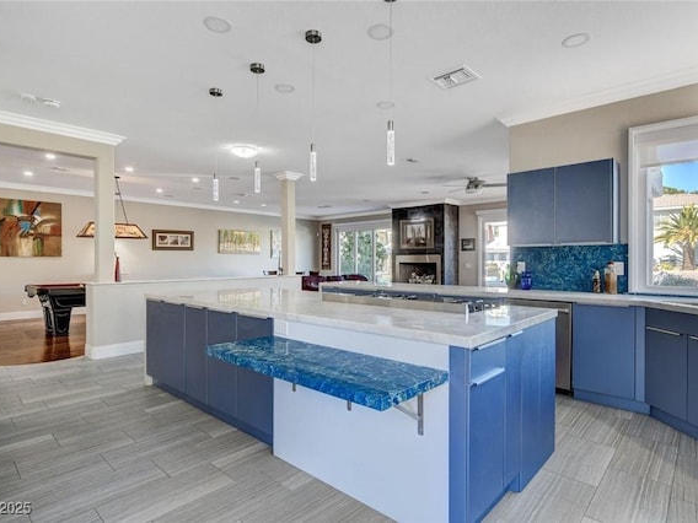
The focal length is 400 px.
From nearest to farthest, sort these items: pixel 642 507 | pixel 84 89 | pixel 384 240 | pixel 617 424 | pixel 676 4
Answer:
pixel 642 507 < pixel 676 4 < pixel 617 424 < pixel 84 89 < pixel 384 240

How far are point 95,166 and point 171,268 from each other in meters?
5.52

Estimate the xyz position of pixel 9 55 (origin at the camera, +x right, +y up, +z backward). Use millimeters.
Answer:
(-2461, 1492, -2942)

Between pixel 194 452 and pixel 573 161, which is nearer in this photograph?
pixel 194 452

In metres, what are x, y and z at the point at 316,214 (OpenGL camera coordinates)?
(-1.00, 1.47, -12.45)

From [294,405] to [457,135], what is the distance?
369 centimetres

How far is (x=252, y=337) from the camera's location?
255 centimetres

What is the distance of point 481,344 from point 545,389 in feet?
2.94

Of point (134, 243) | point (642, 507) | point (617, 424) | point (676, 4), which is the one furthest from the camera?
point (134, 243)

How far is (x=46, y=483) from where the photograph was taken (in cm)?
214

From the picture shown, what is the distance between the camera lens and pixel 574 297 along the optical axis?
10.7ft

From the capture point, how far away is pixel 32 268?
7947mm

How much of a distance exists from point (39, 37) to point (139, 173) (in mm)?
4380

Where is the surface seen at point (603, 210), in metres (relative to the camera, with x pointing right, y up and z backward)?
(2.17, 0.43, -3.37)

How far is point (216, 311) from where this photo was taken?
9.44 feet

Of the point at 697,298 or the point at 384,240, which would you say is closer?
the point at 697,298

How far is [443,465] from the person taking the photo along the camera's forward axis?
1607 millimetres

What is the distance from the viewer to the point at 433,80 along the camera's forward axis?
325 cm

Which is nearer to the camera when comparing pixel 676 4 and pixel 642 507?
pixel 642 507

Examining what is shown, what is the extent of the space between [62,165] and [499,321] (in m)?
7.01

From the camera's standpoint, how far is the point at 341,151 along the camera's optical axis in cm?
544

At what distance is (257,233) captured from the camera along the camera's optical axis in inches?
462

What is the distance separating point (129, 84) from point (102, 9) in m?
1.06
